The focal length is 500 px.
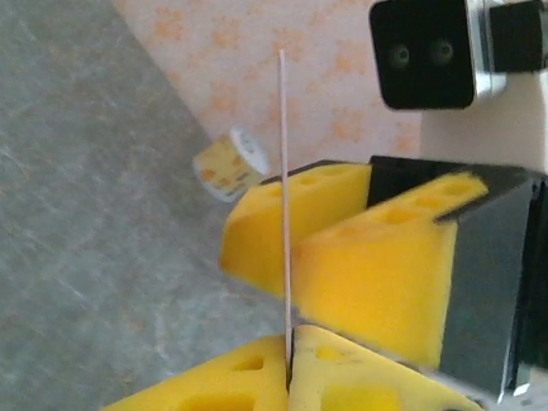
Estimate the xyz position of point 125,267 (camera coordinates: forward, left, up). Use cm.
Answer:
(41.8, 12.1, -5.0)

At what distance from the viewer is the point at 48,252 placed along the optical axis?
0.36 metres

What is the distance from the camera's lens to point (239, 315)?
51.0 cm

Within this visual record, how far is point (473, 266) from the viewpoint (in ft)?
0.39

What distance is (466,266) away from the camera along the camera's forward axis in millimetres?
115

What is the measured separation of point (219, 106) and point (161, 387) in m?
0.70

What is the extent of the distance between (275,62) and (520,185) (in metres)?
0.62

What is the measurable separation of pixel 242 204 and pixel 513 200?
2.96 inches

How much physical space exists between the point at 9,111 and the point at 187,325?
0.23 m

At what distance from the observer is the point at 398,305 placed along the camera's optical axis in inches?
4.41

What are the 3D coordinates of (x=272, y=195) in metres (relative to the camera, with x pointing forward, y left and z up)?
(0.156, 0.000, 0.003)

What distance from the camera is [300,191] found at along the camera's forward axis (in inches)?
6.09

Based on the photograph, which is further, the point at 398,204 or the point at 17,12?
the point at 17,12

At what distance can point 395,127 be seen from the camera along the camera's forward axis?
678 mm

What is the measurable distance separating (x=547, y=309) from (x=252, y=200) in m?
0.09

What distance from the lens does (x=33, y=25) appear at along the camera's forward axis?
1.666 feet

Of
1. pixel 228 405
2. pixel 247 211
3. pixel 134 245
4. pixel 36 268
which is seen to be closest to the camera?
pixel 228 405

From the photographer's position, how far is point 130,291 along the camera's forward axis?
406mm

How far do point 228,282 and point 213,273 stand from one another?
22mm

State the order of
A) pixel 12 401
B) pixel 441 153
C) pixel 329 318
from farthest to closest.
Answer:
pixel 12 401
pixel 441 153
pixel 329 318

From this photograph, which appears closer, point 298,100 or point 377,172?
point 377,172

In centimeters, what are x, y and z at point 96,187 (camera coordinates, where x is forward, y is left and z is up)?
(44.5, 15.6, 1.6)

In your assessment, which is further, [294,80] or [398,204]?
[294,80]
